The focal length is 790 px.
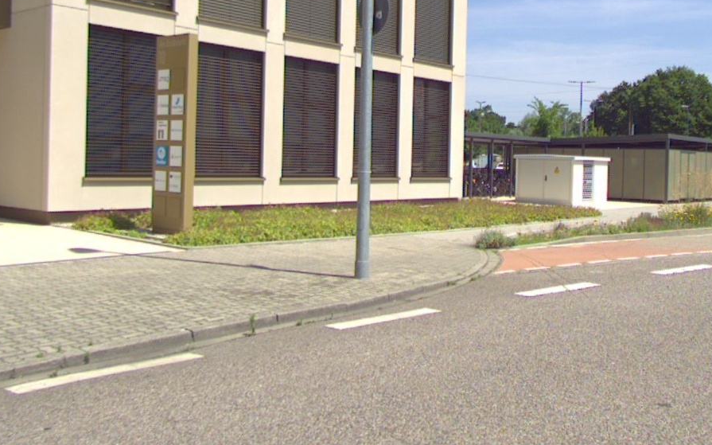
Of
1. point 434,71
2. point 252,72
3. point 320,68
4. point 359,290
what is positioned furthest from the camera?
point 434,71

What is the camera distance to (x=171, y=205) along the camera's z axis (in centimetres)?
1434

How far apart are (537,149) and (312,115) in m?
18.6

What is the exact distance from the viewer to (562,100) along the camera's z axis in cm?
5808

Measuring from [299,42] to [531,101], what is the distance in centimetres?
4211

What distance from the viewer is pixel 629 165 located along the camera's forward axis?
33695mm

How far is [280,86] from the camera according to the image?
19.5 metres

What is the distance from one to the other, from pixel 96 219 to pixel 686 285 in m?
10.1

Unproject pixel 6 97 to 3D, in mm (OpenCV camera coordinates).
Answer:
(-7216, -2494, 16227)

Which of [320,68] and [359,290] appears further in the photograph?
[320,68]

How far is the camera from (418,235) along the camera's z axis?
16.3 m

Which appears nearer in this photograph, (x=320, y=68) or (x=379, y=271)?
(x=379, y=271)

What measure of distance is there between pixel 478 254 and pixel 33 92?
9206 mm

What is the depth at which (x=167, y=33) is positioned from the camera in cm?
1424

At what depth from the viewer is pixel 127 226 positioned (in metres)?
14.8

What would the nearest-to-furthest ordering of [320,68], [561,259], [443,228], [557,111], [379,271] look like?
1. [379,271]
2. [561,259]
3. [443,228]
4. [320,68]
5. [557,111]

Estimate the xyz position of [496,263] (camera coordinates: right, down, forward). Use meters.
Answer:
(2.19, 0.61, 12.40)

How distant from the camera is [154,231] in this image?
47.9ft

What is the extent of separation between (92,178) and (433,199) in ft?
39.0

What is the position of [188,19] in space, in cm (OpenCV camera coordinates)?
(-372, -434, 1731)

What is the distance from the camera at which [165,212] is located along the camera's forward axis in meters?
14.4

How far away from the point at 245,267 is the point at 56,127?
6.82 m

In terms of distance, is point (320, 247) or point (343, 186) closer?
point (320, 247)
